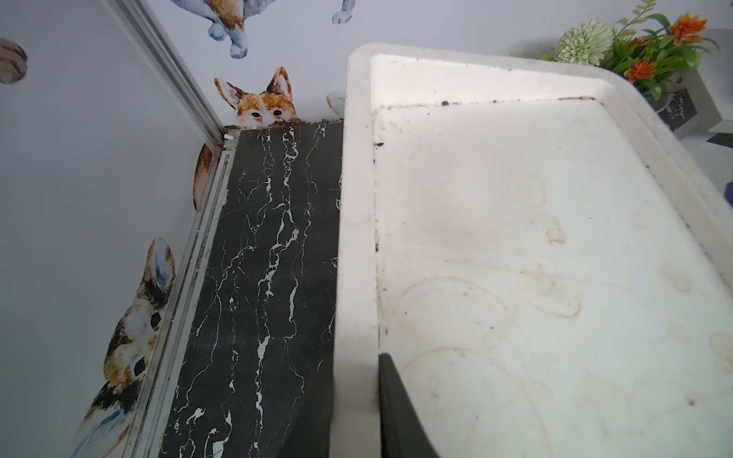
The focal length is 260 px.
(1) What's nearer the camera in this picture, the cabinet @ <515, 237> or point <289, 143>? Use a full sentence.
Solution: Of the cabinet @ <515, 237> and point <289, 143>, the lower depth value goes to the cabinet @ <515, 237>.
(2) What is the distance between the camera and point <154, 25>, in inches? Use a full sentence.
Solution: From where the picture was taken, point <154, 25> is about 15.6 in away.
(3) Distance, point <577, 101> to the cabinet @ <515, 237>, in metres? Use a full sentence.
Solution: Measured point to point, point <577, 101> and the cabinet @ <515, 237> are 0.117 m apart.
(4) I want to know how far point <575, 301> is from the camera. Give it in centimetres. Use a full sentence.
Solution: From where the picture was taken, point <575, 301> is about 11.2 cm away.
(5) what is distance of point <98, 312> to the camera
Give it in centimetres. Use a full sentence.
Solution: Point <98, 312> sits 32.3 cm from the camera.
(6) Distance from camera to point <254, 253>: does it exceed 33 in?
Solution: No.
